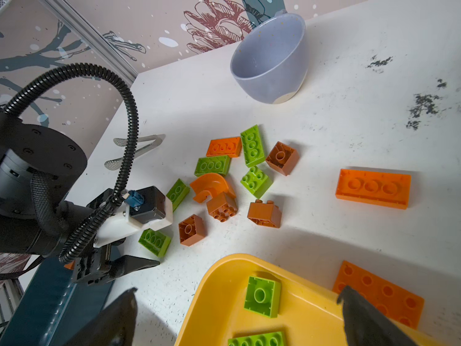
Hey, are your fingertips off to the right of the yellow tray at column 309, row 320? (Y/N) N.
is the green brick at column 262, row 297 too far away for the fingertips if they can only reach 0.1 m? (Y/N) Y.
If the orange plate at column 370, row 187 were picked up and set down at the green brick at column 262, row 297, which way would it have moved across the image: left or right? left
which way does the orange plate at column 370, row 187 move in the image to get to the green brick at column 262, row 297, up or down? down
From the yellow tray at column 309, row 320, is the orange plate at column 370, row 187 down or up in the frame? up
